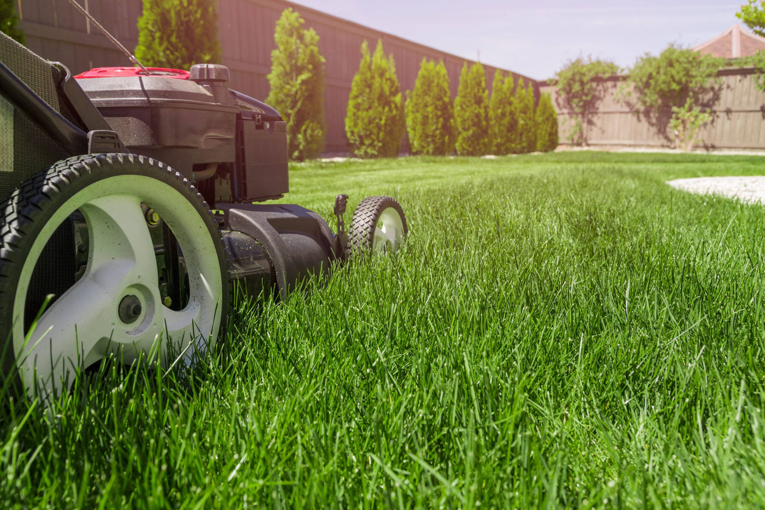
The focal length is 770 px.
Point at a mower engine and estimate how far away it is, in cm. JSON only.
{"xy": [196, 128], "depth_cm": 114.8}
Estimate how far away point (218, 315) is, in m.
0.999
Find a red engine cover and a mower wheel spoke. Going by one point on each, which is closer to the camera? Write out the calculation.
Red engine cover: pixel (132, 72), depth ≈ 118.9 cm
Mower wheel spoke: pixel (70, 332), depth ≈ 83.4 cm
Comparison: 83.4 < 118.9
Closer to the camera: mower wheel spoke
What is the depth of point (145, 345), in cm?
91.2
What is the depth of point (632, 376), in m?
0.916
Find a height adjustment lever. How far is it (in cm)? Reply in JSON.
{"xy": [340, 219], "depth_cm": 144.6}
